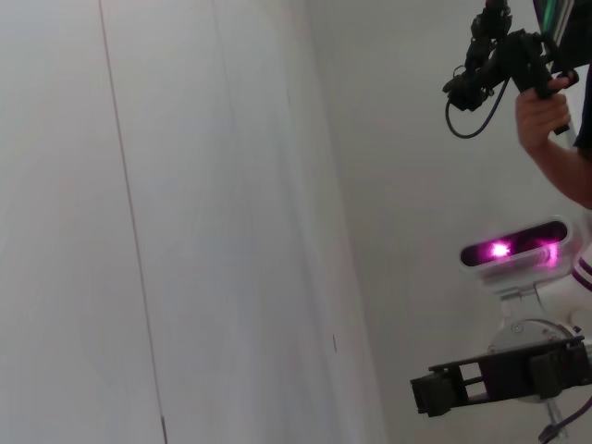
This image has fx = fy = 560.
Judging by eye, pixel 415,163 is 6 feet from the camera.
Ranking pixel 106,277 and pixel 451,427 by depth, the farther comes out as pixel 451,427.
Pixel 447,354 has a depth from the camera of 6 feet.
Pixel 240,217 has a depth from the camera of 3 feet.
The distance between the camera and pixel 376,364 comes out to 6 feet.
From pixel 451,427 to pixel 415,163 it is 3 feet.
